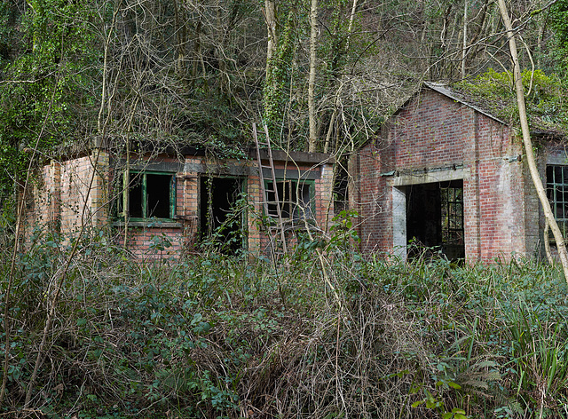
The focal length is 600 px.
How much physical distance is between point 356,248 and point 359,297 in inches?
40.4

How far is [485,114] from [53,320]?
1225cm

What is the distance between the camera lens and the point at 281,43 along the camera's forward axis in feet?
57.3

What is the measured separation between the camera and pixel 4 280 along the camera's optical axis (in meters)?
5.65

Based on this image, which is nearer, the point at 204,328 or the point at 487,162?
the point at 204,328

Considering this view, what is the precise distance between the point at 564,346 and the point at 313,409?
2634 millimetres

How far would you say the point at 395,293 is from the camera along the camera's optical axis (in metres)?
6.19

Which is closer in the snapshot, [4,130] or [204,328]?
[204,328]

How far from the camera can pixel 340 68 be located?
59.5 feet

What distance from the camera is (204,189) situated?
1413 cm

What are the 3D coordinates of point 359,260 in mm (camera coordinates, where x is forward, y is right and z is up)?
(6297, 795, -535)

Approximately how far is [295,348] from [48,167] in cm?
957

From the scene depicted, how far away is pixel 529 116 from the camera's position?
14.4 m

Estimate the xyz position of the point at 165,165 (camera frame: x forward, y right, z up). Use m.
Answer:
(12.63, -2.49, 0.92)

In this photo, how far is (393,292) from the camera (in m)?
6.20

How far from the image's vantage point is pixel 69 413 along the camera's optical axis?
4875mm

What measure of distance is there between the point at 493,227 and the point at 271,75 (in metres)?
7.46

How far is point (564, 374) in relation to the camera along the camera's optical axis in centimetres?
577

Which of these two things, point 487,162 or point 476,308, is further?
point 487,162

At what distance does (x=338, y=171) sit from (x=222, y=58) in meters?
5.35

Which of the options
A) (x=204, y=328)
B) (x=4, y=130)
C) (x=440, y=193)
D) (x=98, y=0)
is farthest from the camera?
(x=440, y=193)

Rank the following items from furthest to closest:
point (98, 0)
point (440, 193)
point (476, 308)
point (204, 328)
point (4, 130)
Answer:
point (440, 193) → point (98, 0) → point (4, 130) → point (476, 308) → point (204, 328)

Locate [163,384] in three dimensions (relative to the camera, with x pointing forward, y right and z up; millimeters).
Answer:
(5223, -1045, -1523)
